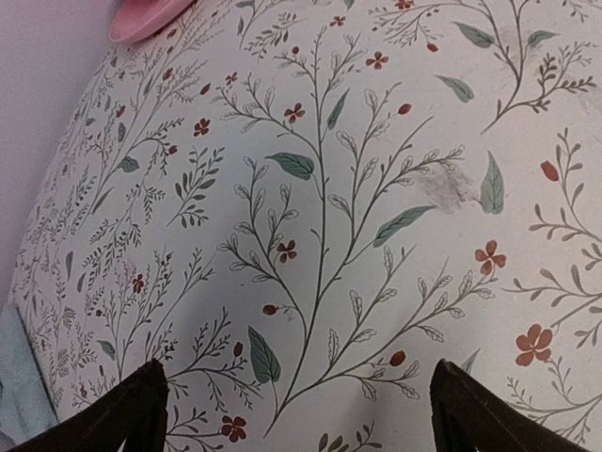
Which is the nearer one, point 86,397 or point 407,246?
point 407,246

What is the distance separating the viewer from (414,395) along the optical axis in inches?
4.94

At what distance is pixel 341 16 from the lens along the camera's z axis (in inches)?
7.94

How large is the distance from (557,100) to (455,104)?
0.06m

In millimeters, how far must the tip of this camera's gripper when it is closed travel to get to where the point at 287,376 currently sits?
67

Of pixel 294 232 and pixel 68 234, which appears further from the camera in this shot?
pixel 68 234

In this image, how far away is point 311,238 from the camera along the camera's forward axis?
16.8 cm

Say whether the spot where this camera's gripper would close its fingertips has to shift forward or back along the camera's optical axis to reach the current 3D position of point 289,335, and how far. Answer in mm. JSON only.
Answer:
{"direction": "forward", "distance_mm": 66}

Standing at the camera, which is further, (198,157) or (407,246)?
(198,157)

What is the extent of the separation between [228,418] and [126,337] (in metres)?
0.11

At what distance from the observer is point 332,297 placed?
15.5 cm

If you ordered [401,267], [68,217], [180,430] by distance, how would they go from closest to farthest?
[401,267] < [180,430] < [68,217]

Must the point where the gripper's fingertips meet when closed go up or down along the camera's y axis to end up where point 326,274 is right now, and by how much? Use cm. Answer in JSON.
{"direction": "up", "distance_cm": 2.5}

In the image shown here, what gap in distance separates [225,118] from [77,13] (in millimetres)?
389

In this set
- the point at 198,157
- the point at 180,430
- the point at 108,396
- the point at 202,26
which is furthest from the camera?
the point at 202,26

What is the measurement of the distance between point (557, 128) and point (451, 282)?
9.9 cm

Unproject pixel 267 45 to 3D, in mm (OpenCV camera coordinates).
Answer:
(-24, -137, 225)

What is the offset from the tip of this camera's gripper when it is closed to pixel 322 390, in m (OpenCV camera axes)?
(0.012, 0.032, 0.051)

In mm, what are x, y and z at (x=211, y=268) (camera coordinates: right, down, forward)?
(-54, 29, 192)

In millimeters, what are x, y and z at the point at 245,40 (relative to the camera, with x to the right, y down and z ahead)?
(-45, -152, 239)

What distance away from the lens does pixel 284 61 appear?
0.21 m

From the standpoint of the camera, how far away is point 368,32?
0.615 feet

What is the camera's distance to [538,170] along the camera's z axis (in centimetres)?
12.5

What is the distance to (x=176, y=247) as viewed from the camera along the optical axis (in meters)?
0.21

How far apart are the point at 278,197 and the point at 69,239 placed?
0.26 meters

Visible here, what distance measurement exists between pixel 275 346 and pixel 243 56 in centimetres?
21.4

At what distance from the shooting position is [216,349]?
176 mm
